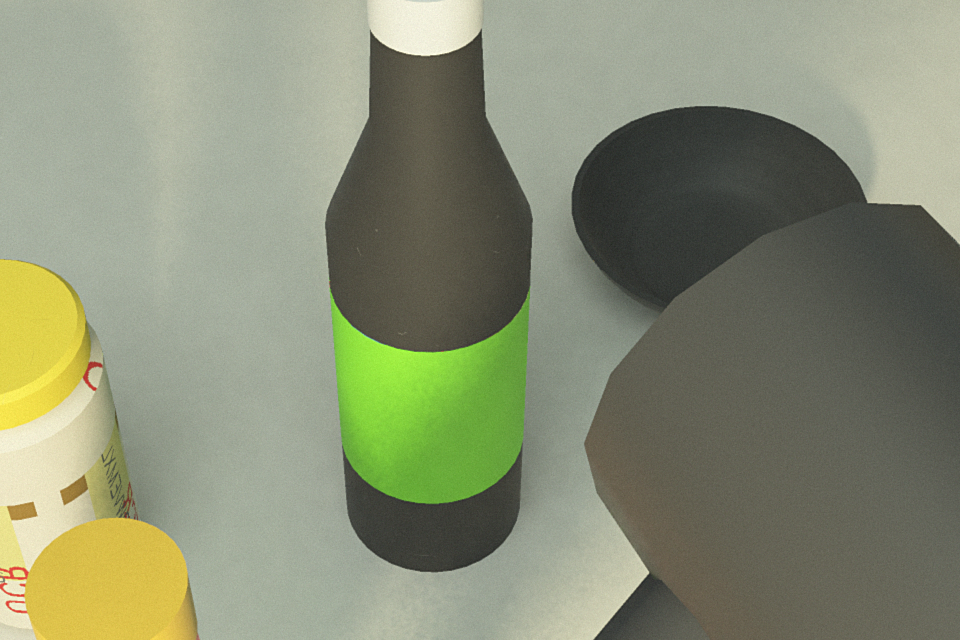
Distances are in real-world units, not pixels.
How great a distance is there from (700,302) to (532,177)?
0.470 m

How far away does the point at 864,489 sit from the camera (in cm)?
25.0

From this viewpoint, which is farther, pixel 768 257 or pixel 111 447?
pixel 111 447

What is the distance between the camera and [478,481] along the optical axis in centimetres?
58.5

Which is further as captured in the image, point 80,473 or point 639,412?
point 80,473

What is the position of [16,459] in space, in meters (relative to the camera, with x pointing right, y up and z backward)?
(-0.132, -0.040, -0.528)

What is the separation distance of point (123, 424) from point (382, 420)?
0.137 metres

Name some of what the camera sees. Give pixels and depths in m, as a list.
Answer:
- bowl (698, 194): 0.727 m

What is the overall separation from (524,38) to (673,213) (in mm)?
122

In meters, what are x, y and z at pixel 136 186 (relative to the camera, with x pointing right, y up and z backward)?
(-0.137, 0.053, -0.734)

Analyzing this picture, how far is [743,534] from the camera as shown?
0.855ft

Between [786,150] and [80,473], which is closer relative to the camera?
[80,473]

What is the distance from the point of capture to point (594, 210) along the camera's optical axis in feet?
2.300

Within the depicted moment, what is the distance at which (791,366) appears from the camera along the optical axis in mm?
263

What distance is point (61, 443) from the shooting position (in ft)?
1.750

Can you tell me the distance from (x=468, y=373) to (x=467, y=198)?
6.3 cm

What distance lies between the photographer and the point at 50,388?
519 millimetres

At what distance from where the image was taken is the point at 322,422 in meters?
0.658
